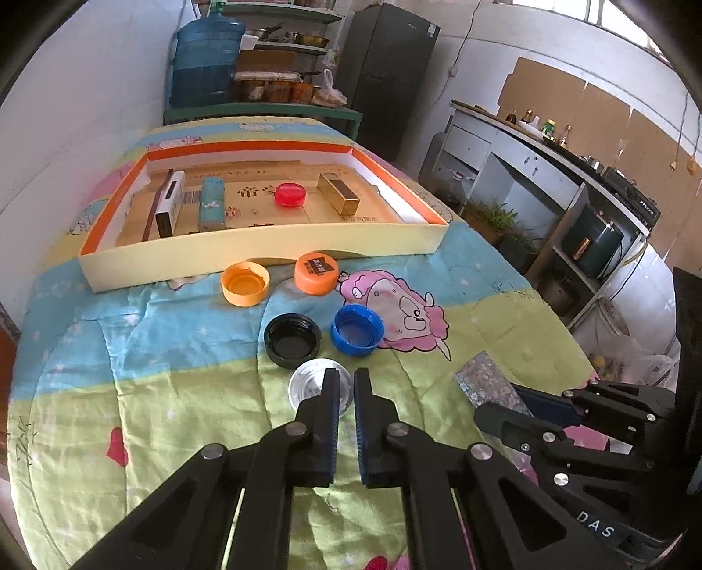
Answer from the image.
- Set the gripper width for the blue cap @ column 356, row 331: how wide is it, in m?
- 0.03 metres.
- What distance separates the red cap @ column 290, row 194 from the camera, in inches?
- 9 inches.
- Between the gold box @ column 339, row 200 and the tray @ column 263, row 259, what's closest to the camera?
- The tray.
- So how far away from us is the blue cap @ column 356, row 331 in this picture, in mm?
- 161 millimetres.
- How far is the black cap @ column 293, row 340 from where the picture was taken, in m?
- 0.14 metres.
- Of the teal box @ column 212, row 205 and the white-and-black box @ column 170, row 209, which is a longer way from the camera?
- The teal box.
